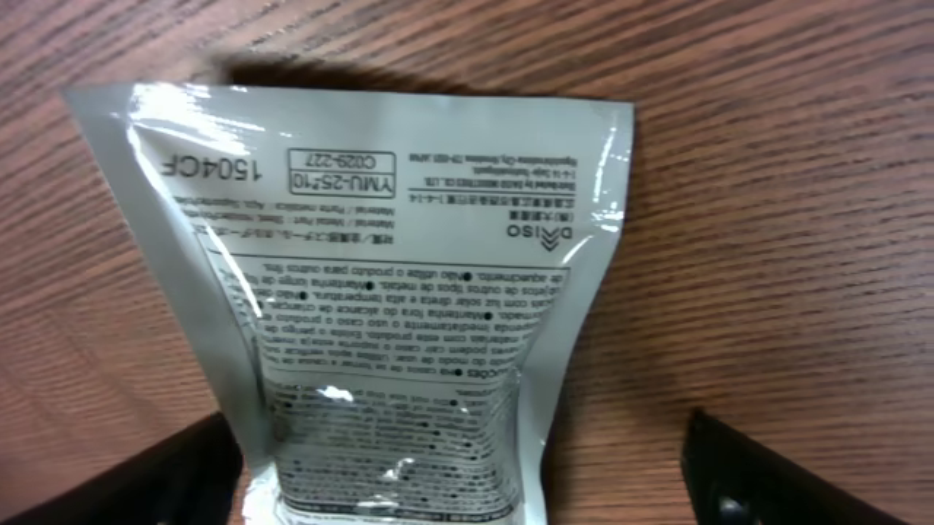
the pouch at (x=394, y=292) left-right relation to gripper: Left.
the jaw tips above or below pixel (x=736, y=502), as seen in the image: Above.
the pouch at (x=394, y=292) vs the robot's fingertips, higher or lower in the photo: Higher.
